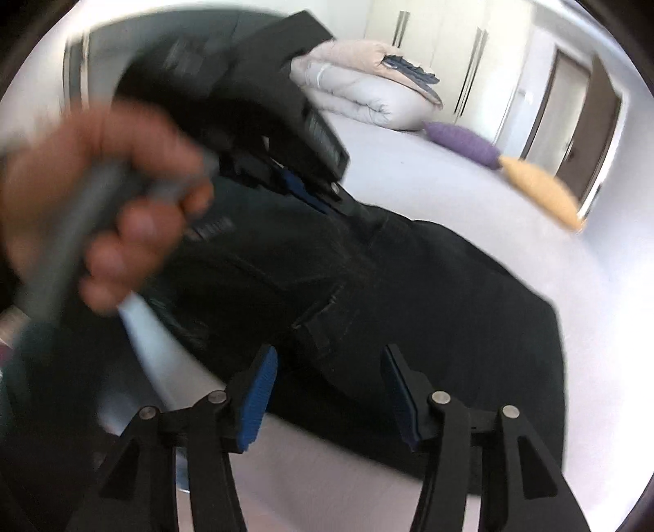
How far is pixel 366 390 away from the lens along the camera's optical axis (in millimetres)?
155

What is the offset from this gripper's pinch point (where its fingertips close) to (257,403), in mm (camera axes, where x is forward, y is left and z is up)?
(-47, 27, -7)

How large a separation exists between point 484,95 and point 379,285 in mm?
3178

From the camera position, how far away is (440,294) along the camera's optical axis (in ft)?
0.738

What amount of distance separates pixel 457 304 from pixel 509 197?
24.47 inches

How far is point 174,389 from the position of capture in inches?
5.56

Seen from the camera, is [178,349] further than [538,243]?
No

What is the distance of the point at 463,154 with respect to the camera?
907mm

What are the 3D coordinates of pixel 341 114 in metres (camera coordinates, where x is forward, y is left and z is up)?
(0.955, -0.055, 0.755)

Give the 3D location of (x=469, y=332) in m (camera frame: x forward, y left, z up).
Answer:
(0.204, -0.129, -0.046)

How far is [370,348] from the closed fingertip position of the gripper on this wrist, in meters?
0.058

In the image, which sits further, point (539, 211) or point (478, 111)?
point (478, 111)

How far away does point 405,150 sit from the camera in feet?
2.116

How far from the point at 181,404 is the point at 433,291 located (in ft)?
0.757

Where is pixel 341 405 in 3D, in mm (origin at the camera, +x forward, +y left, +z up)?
(150, -8, -79)

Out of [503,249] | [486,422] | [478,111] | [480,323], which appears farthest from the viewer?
[478,111]

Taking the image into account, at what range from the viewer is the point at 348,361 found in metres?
0.167

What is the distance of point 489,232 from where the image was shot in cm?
36.2

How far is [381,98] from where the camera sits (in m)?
0.822

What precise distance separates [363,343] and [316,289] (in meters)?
0.057

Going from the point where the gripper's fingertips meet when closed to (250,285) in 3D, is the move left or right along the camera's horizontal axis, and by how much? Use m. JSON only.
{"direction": "left", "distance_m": 0.063}

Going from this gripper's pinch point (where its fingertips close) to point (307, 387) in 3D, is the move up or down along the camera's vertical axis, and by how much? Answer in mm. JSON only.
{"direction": "down", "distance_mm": 32}

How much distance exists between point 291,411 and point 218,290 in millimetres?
107

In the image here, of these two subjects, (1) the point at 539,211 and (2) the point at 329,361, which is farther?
(1) the point at 539,211

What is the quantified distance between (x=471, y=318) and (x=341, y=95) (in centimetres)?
111.2

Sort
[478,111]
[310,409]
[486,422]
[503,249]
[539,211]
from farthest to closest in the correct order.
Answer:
1. [478,111]
2. [539,211]
3. [503,249]
4. [310,409]
5. [486,422]

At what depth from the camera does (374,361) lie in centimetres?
17.1
